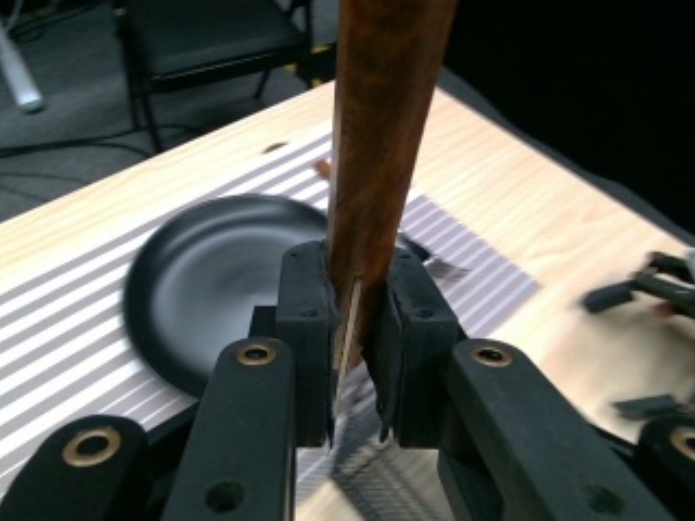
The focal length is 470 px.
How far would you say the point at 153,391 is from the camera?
345mm

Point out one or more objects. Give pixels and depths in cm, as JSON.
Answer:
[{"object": "black plate", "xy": [218, 283], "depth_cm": 40.1}, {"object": "placemat", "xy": [20, 359], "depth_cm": 34.6}, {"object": "wooden-handled knife", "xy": [381, 140], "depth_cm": 6.7}]

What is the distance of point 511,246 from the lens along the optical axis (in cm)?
47.7

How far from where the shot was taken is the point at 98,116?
4.727 ft

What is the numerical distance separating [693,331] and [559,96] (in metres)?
0.405

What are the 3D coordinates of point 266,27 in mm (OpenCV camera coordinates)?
(-194, -551, 1097)

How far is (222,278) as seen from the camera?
0.404 meters

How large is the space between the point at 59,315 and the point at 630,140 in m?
0.727

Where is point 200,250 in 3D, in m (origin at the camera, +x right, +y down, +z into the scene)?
(-0.133, -0.009, 0.415)

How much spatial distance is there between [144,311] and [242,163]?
8.21 inches

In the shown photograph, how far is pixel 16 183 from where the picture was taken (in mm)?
1237

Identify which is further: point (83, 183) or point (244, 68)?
point (83, 183)

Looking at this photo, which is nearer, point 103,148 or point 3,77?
point 103,148

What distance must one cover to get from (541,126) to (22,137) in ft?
4.673

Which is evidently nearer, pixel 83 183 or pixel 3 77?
pixel 83 183

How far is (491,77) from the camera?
2.523 ft

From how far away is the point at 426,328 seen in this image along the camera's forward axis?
8.0 centimetres

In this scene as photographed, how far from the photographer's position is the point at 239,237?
16.93 inches
